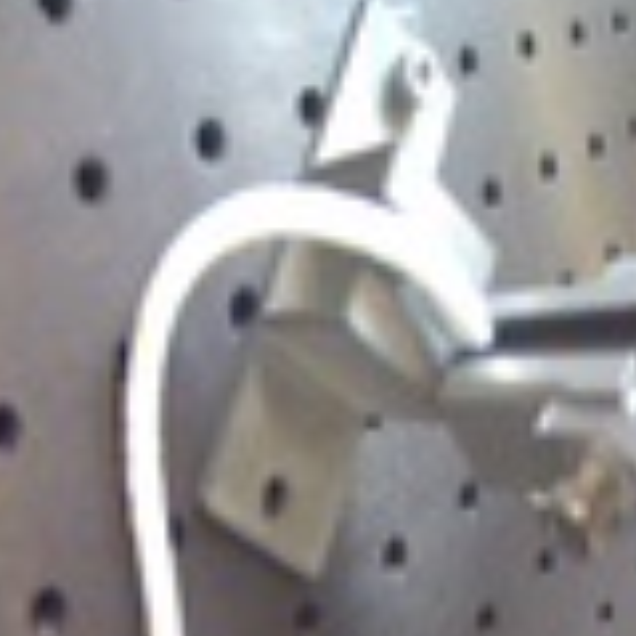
Find the depth of the surface at (218, 576). Roughly is fine. Spell it out. -> Fifteen centimetres.
What is the depth value of the surface at (19, 449)? Roughly is fine. Spell it out. -> Thirteen centimetres.
Checking: how far is the surface at (218, 576) from the surface at (401, 377)? Roughly is fine. Spell it out. -> Four centimetres.
What's the straight distance from the surface at (496, 27) over to the surface at (123, 290)? Roughly is fine. Spell it out. -> Eleven centimetres.
Give me the range from the camera to the surface at (496, 27). Roughly is fine. Spell it out. -> Twenty centimetres.
Depth comparison between the surface at (401, 377) and the surface at (632, 178): which is farther? -> The surface at (632, 178).
What distance separates the surface at (496, 321) from the camera? Roughly is fine. Spell it out. -> Fourteen centimetres.
How far is the surface at (123, 290) from me, looking through this camera? Roughly is fine. Spell it out. -> Fourteen centimetres.
